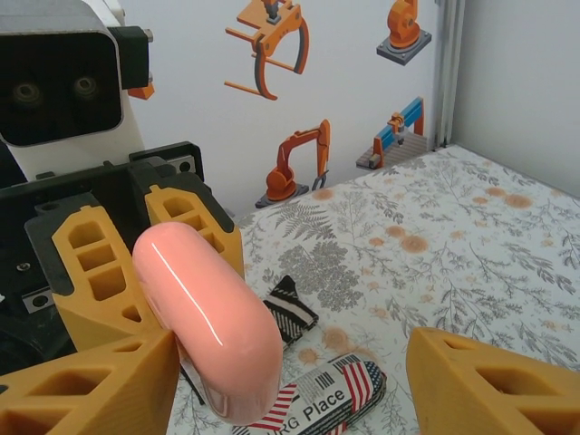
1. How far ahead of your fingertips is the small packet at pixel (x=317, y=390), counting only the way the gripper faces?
16.6 cm.
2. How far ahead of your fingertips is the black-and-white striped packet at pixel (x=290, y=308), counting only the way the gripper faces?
28.9 cm.
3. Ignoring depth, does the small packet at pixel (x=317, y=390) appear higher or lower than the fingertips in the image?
Lower.
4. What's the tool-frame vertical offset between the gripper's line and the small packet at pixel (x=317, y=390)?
23.1 cm down.
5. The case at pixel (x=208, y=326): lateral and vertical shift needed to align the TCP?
2.0 cm to the left, 1.2 cm up.
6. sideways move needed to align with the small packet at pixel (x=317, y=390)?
2.5 cm to the right.
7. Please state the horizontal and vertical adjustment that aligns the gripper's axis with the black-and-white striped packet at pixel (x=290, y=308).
0.1 cm to the left, 23.5 cm down.
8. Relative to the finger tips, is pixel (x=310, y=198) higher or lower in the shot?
Higher.
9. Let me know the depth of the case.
8.3 cm.
